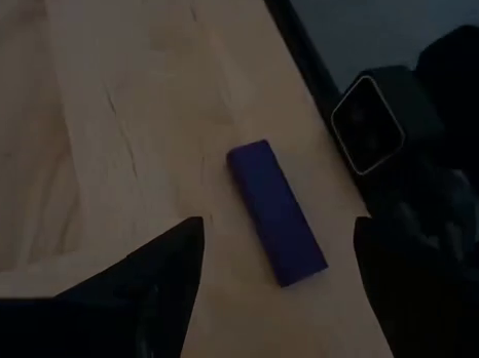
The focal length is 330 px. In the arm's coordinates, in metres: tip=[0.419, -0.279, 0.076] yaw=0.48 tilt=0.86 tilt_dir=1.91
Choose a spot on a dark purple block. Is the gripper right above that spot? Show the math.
Dark purple block: at (287, 239)
Going straight down, the gripper lands at: (249, 276)
Error right in the image ≈ 0.017 m
Error up in the image ≈ 0.016 m
Image right, in the arm's axes = (cos(yaw), sin(yaw)) = (cos(0.48), sin(0.48)) = (0.887, 0.462)
Image up, in the arm's axes = (-sin(yaw), cos(yaw)) = (-0.462, 0.887)
Move = error right · image right + error up · image up = 0.017 · (0.887, 0.462) + 0.016 · (-0.462, 0.887) = (0.008, 0.022) m
New position = tip + move = (0.419, -0.279) + (0.008, 0.022) = (0.427, -0.257) m
Distance to move = √(0.008² + 0.022²) = 0.023 m
Lined up (within 0.02 m)? 0.023 ≥ 0.02, so no
